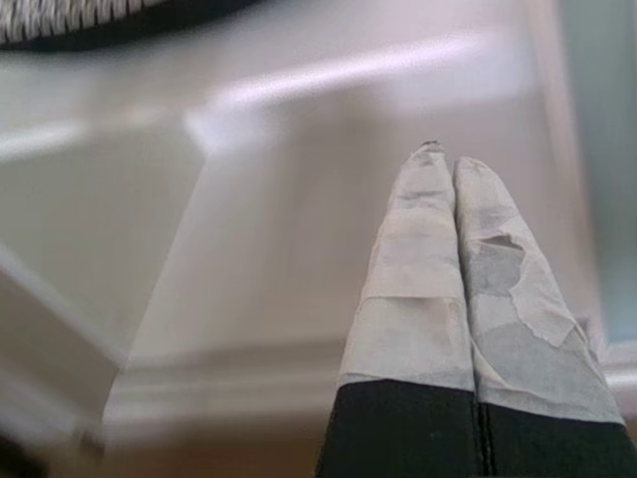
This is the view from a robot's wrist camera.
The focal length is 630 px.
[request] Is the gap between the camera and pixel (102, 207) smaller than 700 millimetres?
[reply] No.
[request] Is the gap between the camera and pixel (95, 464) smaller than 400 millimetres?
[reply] No.
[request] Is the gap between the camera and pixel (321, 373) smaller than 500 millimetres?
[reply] No.
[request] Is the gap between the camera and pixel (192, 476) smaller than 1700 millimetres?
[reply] Yes.
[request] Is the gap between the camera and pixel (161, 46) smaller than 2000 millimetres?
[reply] Yes.
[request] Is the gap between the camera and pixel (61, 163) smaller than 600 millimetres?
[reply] No.
